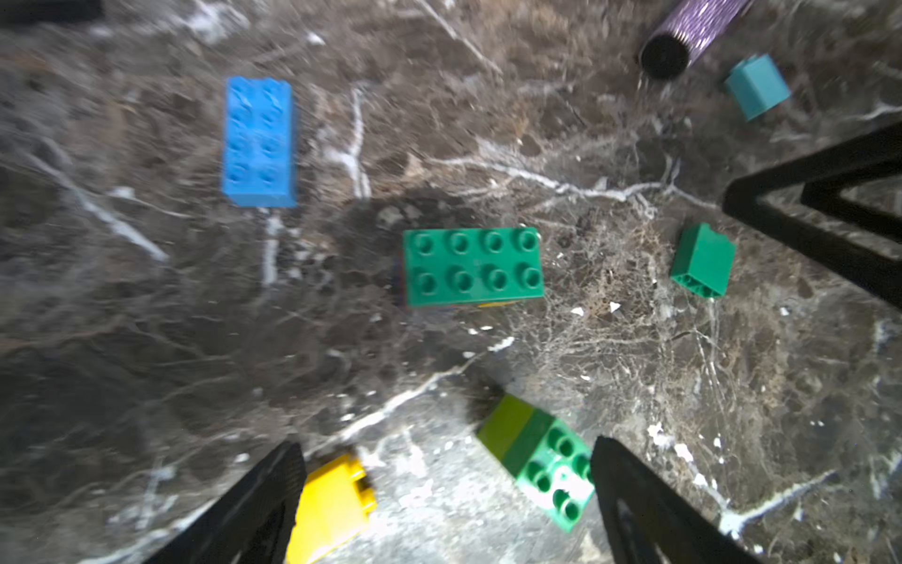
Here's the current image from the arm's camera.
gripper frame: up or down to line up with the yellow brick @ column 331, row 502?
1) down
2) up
1)
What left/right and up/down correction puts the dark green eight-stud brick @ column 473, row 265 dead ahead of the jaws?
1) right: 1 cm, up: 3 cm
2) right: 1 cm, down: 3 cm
1)
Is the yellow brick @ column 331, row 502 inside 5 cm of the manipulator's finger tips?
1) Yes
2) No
2)
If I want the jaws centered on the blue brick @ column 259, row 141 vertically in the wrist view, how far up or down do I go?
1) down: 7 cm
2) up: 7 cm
2)
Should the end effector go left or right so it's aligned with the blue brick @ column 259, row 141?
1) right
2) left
2)
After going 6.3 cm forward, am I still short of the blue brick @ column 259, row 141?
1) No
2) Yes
2)
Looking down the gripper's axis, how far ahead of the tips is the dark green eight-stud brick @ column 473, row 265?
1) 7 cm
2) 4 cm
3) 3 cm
1)
